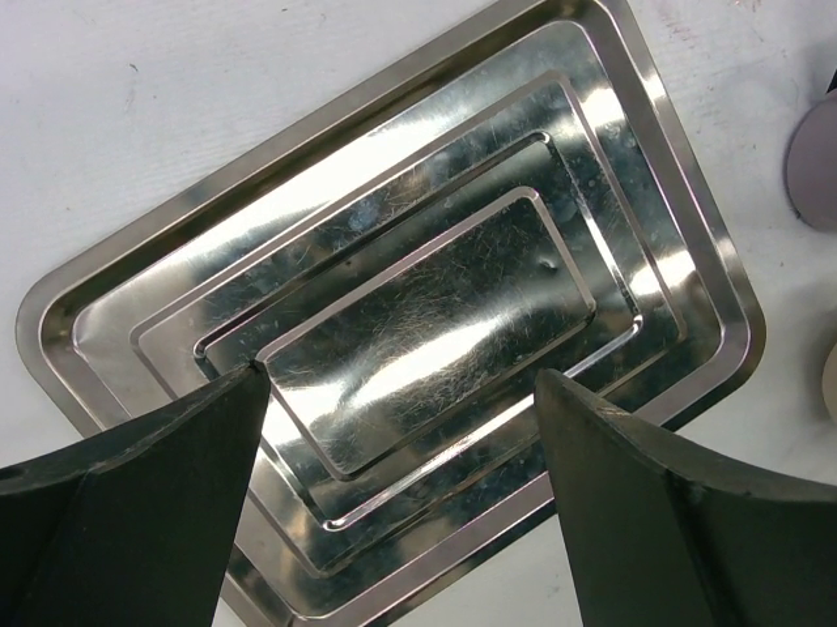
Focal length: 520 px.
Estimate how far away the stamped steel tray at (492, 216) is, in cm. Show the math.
True span: about 25.7 cm
Edges: (291, 128), (534, 524)
Apparent span = sqrt((534 - 291)^2 + (524 - 128)^2) = 465 px
Distance = focal length * true span / apparent span = 520 * 25.7 / 465 = 28.7 cm
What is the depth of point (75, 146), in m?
0.238
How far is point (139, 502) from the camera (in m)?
0.084
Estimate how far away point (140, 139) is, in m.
0.242
